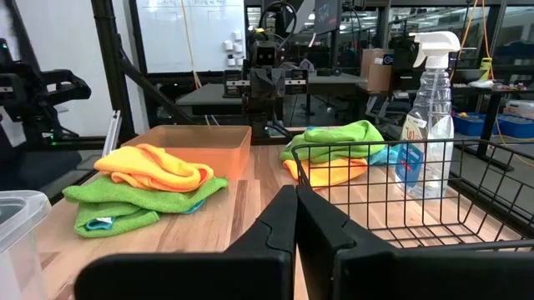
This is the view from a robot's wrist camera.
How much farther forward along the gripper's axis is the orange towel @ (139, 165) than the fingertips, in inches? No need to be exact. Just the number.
13
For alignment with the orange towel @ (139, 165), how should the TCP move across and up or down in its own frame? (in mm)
233 to the left, then 127 down
